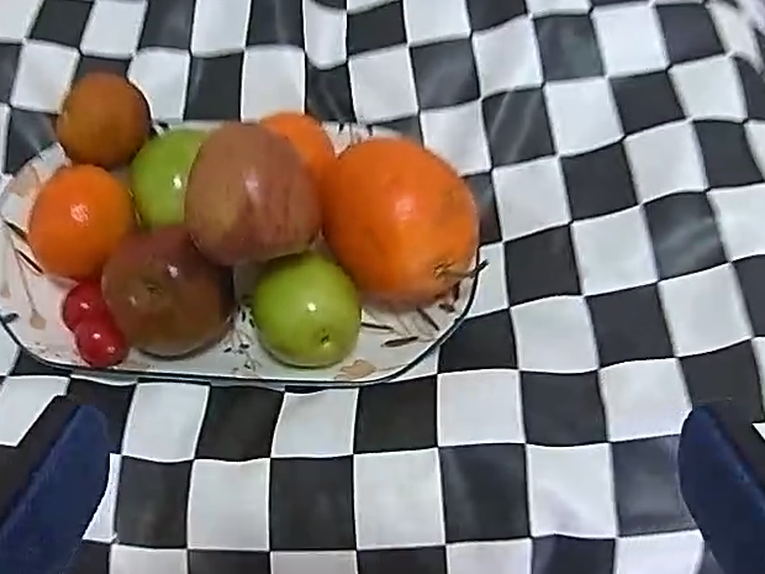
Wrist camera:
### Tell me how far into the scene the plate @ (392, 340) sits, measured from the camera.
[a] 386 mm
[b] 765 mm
a

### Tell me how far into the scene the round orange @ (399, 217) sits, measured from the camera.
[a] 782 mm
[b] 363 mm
b

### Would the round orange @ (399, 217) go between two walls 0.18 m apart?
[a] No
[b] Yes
b

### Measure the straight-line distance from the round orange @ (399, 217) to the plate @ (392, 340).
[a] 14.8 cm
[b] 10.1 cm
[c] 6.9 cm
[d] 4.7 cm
c

